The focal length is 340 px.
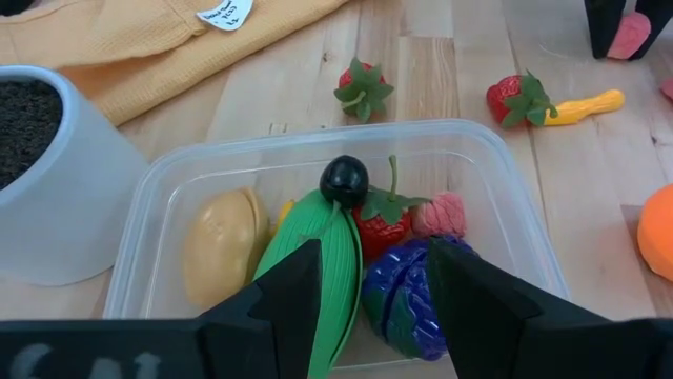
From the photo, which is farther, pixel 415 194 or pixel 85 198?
pixel 415 194

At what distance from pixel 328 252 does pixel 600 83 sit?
0.240 m

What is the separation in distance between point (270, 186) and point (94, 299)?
11.8 centimetres

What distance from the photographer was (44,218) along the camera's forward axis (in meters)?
0.148

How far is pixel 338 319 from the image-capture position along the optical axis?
13.4cm

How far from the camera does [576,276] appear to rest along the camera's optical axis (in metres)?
0.178

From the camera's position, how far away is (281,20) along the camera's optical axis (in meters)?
0.283

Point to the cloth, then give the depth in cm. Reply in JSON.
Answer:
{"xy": [125, 47], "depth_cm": 26.3}

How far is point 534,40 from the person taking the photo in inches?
10.59

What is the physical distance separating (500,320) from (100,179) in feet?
0.596

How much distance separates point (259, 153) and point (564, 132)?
0.648ft

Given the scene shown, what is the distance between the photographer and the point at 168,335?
0.035 meters

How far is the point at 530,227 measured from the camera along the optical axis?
139mm

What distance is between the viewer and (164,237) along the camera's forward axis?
160 millimetres

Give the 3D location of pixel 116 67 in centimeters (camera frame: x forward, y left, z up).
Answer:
(25.4, 16.8, 9.4)

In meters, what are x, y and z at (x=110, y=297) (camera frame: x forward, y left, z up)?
(0.135, 0.092, -0.042)

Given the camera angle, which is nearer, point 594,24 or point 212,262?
point 212,262

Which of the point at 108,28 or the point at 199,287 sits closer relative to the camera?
the point at 199,287
